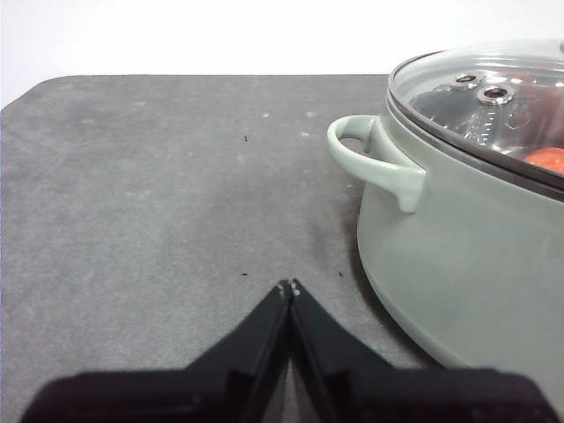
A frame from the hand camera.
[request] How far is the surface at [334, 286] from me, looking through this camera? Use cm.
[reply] It's about 29.1 centimeters away.
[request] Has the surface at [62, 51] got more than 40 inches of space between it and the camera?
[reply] No
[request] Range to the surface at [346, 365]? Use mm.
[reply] Somewhere near 79 millimeters.
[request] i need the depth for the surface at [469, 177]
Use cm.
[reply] Close to 17.0 centimeters.
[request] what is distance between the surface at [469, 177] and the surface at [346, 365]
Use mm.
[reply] Close to 120 millimeters.
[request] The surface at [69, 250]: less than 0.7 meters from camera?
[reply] Yes
